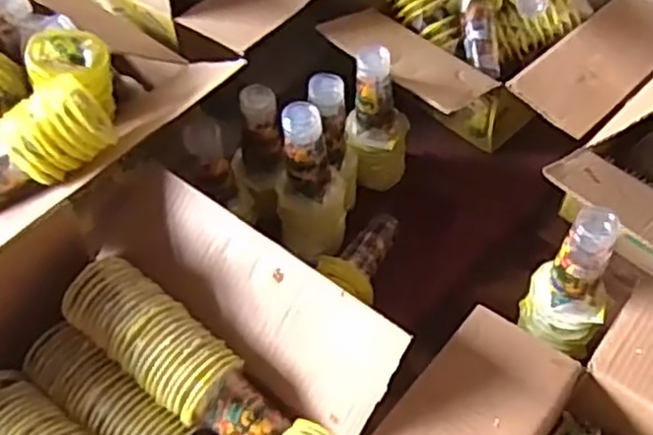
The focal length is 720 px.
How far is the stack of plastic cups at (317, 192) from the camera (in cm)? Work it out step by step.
Opposite edges: (301, 100), (313, 264)
Physical span ≈ 19.0 cm
Apparent span = √((313 - 301)² + (264 - 100)²) = 164 px
Depth = focal length × physical span / apparent span = 720 × 19.0 / 164 = 83.4 cm
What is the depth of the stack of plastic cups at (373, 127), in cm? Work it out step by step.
Opposite edges: (385, 47), (369, 189)
Physical span ≈ 18.4 cm
Apparent span = √((385 - 369)² + (189 - 47)²) = 143 px
Depth = focal length × physical span / apparent span = 720 × 18.4 / 143 = 92.6 cm
